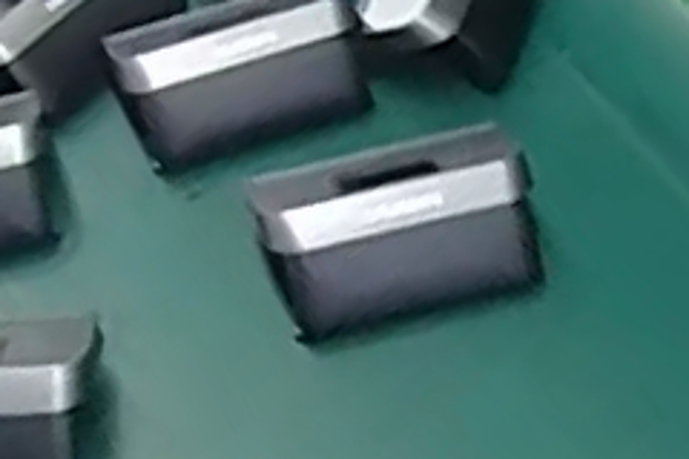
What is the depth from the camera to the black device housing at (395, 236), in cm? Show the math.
Edges: (264, 259), (529, 193)
Actual size across the view ≈ 7.4 cm
Size in pixels = √((529 − 264)² + (259 − 193)²) = 273 px
Focal length ≈ 1600 px
Depth = focal length × actual size ÷ size in pixels = 1600 × 7.4 ÷ 273 = 43.4 cm
